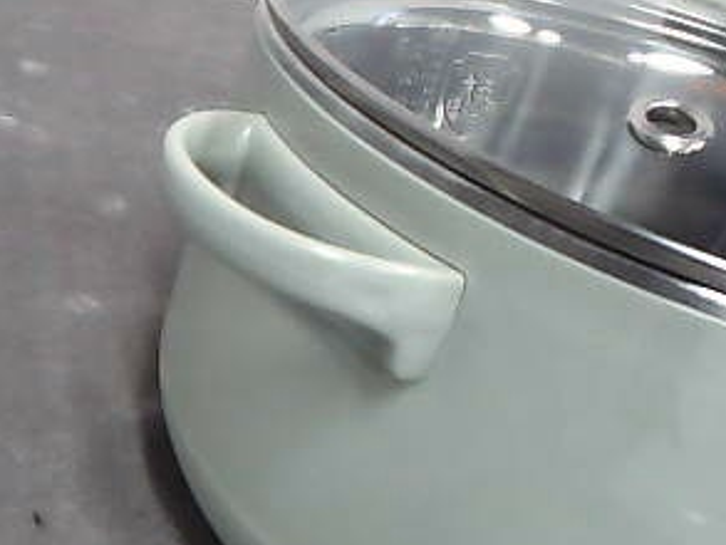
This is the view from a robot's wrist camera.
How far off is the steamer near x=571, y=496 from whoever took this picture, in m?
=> 0.225 m
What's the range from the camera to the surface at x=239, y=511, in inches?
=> 11.0 in
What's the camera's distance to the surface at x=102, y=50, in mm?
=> 611 mm
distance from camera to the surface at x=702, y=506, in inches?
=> 8.7 in
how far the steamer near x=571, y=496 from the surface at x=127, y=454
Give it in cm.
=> 15.5 cm
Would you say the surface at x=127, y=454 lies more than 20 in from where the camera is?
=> no
